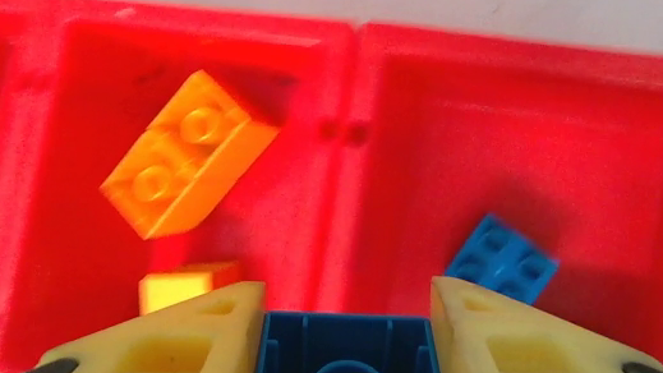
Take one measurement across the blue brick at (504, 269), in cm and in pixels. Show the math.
True size ≈ 3.2 cm
Edge pixels: (466, 243), (538, 293)
Size in the image = √((538 − 466)² + (293 − 243)²) = 88 px
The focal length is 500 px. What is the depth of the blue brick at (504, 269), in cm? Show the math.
Distance from the camera = focal length × true size / size in the image = 500 × 3.2 / 88 = 18.2 cm
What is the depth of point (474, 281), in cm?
19.5
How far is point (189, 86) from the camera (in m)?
0.206
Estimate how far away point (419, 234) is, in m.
0.215
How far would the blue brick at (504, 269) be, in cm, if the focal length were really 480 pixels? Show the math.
Distance from the camera = focal length × true size / size in the image = 480 × 3.2 / 88 = 17.5 cm
